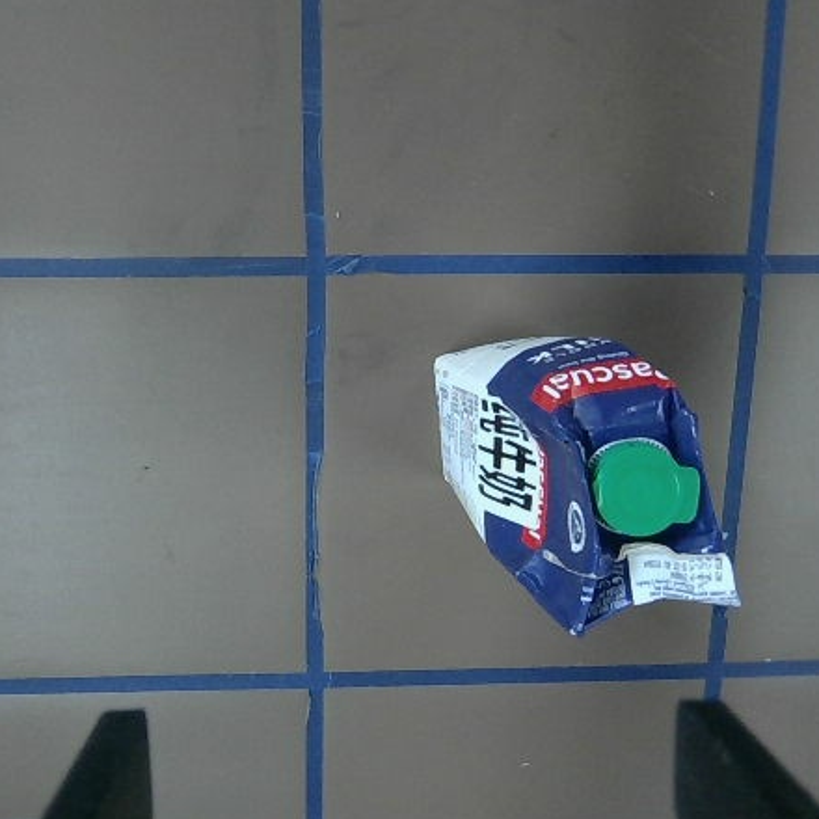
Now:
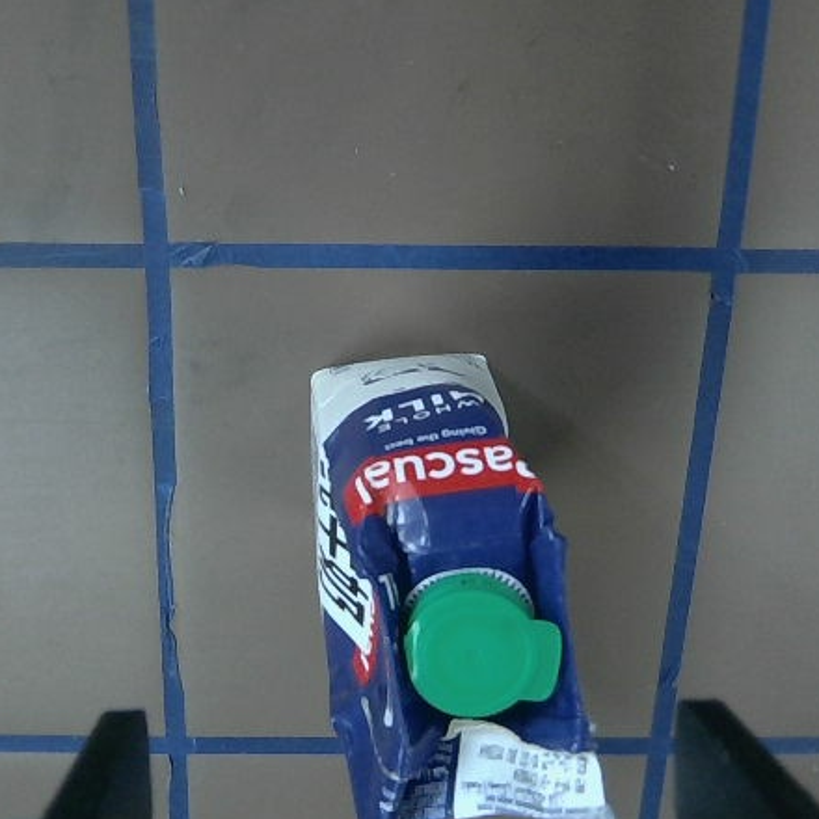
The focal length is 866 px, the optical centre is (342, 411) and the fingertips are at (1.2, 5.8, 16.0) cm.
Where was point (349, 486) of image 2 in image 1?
[536, 391]
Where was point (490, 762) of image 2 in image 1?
[653, 569]
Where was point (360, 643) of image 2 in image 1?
[527, 523]
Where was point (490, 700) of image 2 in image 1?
[653, 523]
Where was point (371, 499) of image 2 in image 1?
[559, 395]
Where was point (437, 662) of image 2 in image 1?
[616, 498]
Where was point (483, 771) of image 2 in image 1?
[649, 574]
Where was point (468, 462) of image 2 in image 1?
[621, 372]
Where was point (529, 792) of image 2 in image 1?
[683, 584]
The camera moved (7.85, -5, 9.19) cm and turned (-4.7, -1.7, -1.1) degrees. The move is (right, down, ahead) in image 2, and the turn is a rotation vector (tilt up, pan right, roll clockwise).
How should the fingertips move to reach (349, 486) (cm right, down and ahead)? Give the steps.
Same point in image 1: (536, 391)
Lens distortion: small
Corrected for the turn = (536, 391) rotated by (4.7, 1.7, 1.1) degrees = (565, 323)
Disparity in x = 565 - 349 = 216 px
Pixels from centre = 565 - 342 = 223 px
Depth = (focal length * move right - pixels from centre * move ahead) / disparity = (866 * 7.85 - 223 * 9.19) / 216 = (6798.1 - 2049.37) / 216 = 4748.73 / 216 = 22.0 cm
Right of the camera = (x - centre x) * depth / focal length = (349 - 342) * 22.0 / 866 = 0.2 cm
Down from the camera = (y - centre y) * depth / focal length = (486 - 411) * 22.0 / 866 = 1.9 cm
Offset = (right, down, depth) - fingertips = (0.2, 1.9, 22.0) - (1.2, 5.8, 16.0) = (-1.0, -3.9, 6.0) cm
If I closed now, would that point be between the fingertips? no
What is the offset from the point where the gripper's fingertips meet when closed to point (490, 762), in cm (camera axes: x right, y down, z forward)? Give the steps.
Same point in image 1: (653, 569)
Lens distortion: small
Corrected for the turn = (653, 569) rotated by (4.7, 1.7, 1.1) degrees = (676, 504)
Disparity in y = 504 - 762 = -258 px
Pixels from centre = 504 - 411 = 93 px
Depth = (focal length * move down - pixels from centre * move ahead) / disparity = (866 * (-5) - 93 * 9.19) / (-258) = (-4330 - 854.67) / (-258) = -5184.67 / (-258) = 20.1 cm
Right of the camera = (x - centre x) * depth / focal length = (490 - 342) * 20.1 / 866 = 3.4 cm
Down from the camera = (y - centre y) * depth / focal length = (762 - 411) * 20.1 / 866 = 8.1 cm
Offset = (right, down, depth) - fingertips = (3.4, 8.1, 20.1) - (1.2, 5.8, 16.0) = (2.2, 2.3, 4.1) cm
If I closed now, would that point be between the fingertips? no
